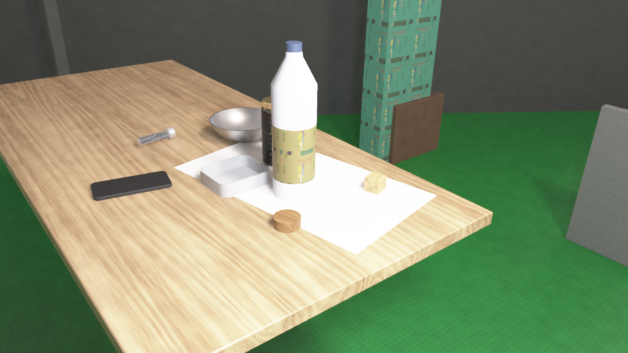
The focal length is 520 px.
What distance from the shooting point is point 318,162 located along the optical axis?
123.2 centimetres

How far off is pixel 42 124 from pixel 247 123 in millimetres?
561

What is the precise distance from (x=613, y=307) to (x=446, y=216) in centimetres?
129.5

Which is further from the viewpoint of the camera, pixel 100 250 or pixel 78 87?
pixel 78 87

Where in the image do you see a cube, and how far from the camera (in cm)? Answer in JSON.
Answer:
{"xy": [375, 183], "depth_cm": 108.0}

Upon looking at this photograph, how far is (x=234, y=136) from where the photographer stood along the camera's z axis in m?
1.28

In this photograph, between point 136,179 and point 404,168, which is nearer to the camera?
point 136,179

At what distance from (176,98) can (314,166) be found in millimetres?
765

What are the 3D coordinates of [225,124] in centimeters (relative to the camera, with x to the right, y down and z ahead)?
(-23.6, -13.9, 138.7)

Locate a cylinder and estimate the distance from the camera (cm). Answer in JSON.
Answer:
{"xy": [287, 220], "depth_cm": 95.1}

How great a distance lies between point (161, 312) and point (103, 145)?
0.68 metres

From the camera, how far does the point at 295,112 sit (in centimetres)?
97.3

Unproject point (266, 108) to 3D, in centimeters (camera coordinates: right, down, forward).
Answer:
(-10.4, -14.8, 114.7)

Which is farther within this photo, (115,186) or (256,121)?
(256,121)

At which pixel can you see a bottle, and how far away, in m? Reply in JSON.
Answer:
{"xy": [294, 127], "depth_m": 0.986}

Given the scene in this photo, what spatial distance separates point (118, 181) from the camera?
1.11 metres

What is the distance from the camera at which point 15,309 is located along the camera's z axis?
1.85 metres

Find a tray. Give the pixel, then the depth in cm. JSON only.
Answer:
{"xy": [233, 174], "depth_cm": 116.1}

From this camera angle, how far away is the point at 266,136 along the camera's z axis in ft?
3.85

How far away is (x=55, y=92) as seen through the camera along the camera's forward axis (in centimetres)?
168.0

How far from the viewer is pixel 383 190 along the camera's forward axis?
110.3 cm
